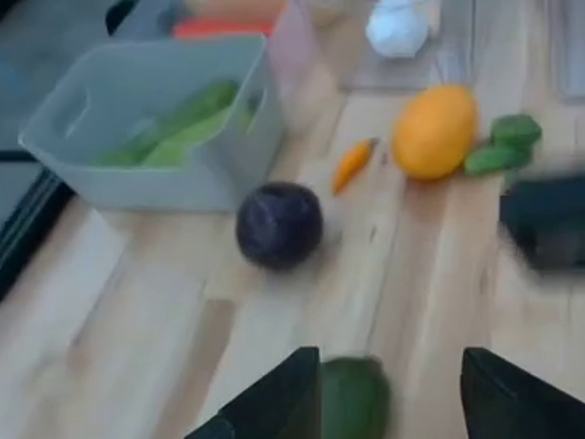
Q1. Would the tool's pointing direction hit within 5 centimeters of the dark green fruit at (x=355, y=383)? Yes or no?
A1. No

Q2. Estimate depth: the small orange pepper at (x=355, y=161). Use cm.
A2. 43

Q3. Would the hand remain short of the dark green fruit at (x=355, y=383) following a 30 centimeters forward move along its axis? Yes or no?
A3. No

